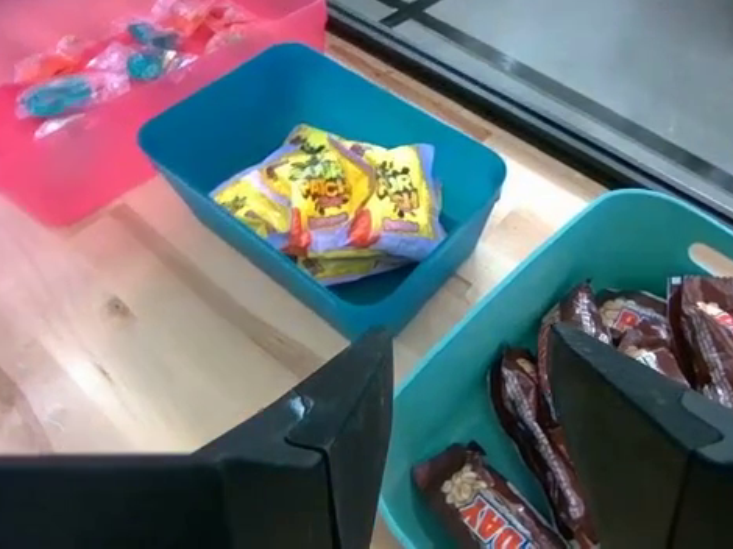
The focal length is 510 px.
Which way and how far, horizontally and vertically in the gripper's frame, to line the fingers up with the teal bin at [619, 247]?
You'd move 90 mm right and 33 mm down.

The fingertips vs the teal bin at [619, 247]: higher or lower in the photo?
In the photo, the fingertips appear lower than the teal bin at [619, 247].

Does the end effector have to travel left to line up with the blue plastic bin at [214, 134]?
yes

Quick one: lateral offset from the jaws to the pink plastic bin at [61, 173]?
It's 236 mm left.

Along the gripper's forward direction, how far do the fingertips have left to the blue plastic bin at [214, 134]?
Roughly 238 mm ahead of the tips.

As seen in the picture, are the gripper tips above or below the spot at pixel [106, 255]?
The gripper tips appear below the spot at pixel [106, 255] in the picture.

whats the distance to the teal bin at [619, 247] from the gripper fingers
The gap is 195 mm.

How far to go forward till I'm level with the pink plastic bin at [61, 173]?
Approximately 207 mm.

